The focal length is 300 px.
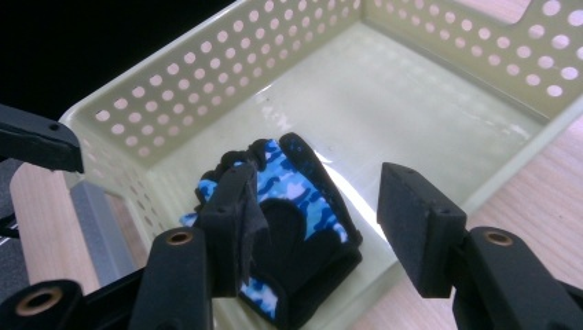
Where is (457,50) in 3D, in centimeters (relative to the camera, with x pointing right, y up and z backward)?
(13.7, 9.5, -24.4)

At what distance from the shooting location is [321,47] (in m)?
0.296

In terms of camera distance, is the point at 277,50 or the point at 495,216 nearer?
the point at 495,216

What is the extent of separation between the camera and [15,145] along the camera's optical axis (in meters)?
0.132

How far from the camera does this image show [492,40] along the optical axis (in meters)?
0.218

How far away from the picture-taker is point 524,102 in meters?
0.223

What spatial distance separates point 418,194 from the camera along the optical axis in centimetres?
7.9

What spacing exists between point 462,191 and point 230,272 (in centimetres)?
18.6

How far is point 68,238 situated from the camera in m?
0.250

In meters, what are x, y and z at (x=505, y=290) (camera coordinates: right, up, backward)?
(0.037, -0.022, -0.052)

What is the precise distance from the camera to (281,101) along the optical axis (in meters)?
0.274

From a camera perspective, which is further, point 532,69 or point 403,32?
point 403,32

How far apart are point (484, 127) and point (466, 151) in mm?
26

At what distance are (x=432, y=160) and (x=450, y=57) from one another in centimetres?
10.0

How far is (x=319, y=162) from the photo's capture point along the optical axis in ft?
0.719

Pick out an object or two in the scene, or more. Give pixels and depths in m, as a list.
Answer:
- blue camouflage glove (289, 222): 0.195 m

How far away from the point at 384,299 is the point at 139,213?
0.165m
